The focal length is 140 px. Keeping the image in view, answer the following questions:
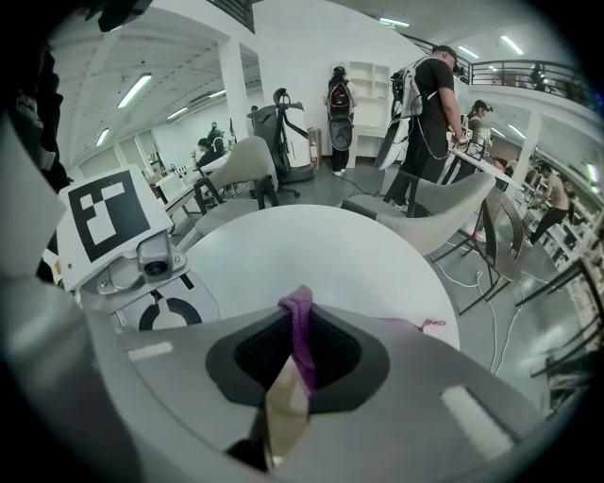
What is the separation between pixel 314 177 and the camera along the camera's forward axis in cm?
224.1

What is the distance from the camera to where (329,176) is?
2245 mm

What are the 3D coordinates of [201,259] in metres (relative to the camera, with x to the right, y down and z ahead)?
(-0.181, 0.038, 0.229)

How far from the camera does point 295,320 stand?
0.091 m

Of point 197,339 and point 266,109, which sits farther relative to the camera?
point 266,109

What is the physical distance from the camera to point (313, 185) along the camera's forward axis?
205.7 cm

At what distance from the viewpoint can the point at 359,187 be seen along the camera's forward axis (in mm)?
1941

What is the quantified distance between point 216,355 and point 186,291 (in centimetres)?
8.2

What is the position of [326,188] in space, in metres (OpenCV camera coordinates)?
(0.365, -0.736, 1.969)

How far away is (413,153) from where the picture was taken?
83.8 centimetres

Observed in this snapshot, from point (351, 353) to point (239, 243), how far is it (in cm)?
24.1

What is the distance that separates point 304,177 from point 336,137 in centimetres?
86.8

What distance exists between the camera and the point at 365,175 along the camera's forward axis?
87.17 inches

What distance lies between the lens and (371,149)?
8.136ft

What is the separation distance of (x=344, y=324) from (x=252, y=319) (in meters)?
0.055

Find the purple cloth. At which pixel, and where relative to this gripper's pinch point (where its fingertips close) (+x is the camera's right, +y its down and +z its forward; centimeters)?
[299, 331], offset (0.6, 1.3, -1.5)
